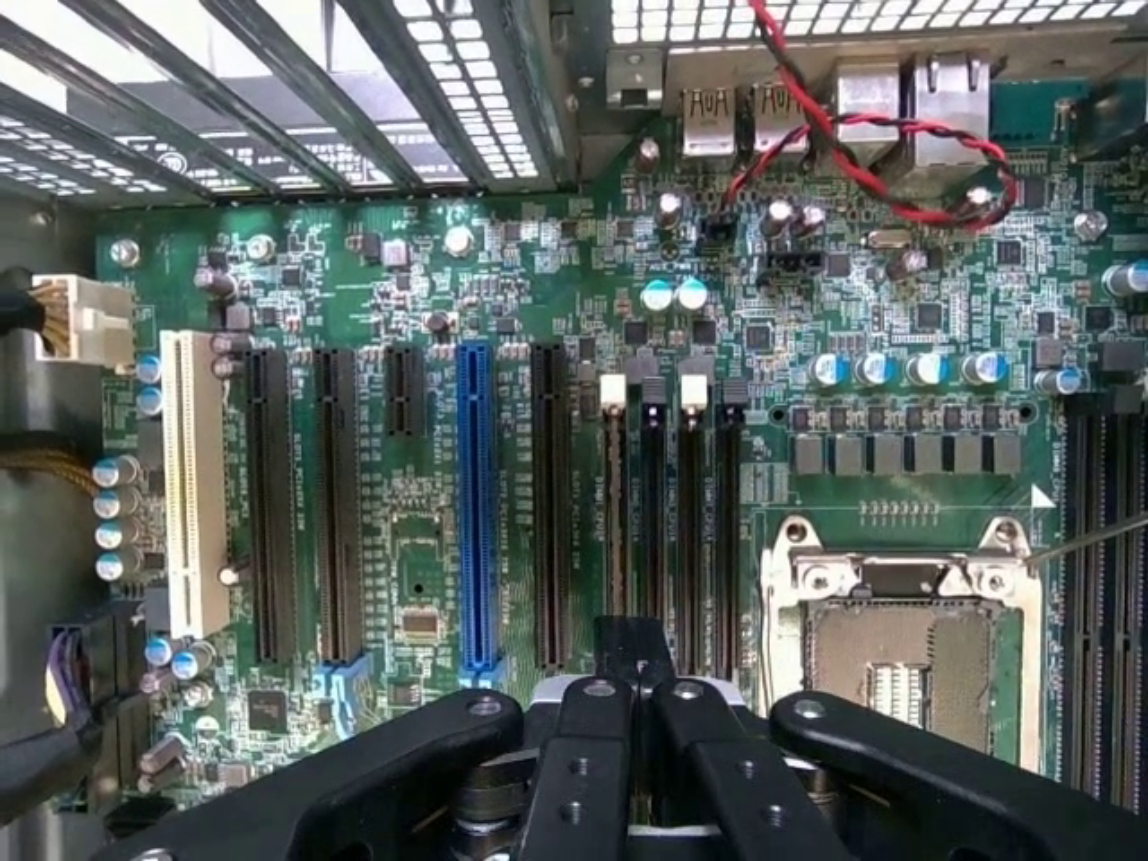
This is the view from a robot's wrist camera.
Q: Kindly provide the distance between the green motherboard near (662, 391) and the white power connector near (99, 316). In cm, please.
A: 15.3
